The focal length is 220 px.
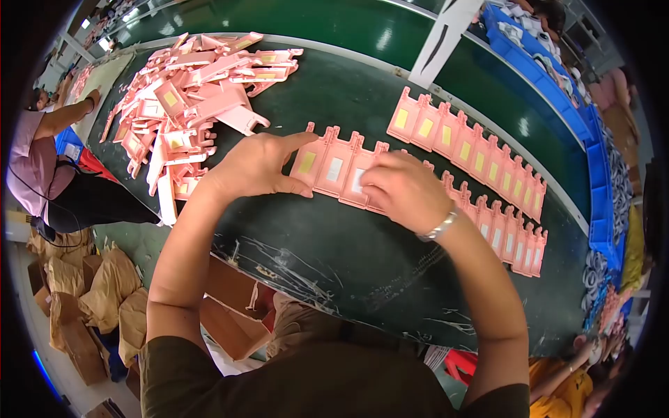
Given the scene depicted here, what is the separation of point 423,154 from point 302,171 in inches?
7.41

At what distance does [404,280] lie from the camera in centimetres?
29.3

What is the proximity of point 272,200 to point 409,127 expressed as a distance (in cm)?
24.5

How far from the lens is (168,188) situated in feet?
0.902

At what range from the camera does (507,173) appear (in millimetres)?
308

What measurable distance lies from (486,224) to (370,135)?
25.0 centimetres

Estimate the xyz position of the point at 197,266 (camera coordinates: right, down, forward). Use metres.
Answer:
(-0.163, 0.064, 0.213)

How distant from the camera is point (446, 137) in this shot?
1.022 ft

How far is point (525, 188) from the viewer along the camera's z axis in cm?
30.8

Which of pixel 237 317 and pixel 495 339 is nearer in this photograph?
pixel 495 339

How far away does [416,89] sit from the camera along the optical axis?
0.311m

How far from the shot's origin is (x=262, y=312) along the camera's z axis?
50.3cm

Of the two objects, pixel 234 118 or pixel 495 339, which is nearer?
pixel 495 339

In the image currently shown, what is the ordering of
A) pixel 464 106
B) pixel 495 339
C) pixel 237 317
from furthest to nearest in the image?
pixel 237 317 > pixel 464 106 > pixel 495 339

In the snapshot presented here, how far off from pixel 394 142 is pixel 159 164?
38.4 cm

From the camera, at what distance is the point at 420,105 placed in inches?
12.19

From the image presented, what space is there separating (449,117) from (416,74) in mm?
95

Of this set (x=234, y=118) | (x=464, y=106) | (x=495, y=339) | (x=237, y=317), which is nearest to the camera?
(x=495, y=339)

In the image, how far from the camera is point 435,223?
0.201 m

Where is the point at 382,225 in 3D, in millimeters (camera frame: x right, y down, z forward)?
(71, 19, 313)

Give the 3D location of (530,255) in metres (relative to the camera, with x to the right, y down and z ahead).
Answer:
(0.412, 0.089, 0.300)

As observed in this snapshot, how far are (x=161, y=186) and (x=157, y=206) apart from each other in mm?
50
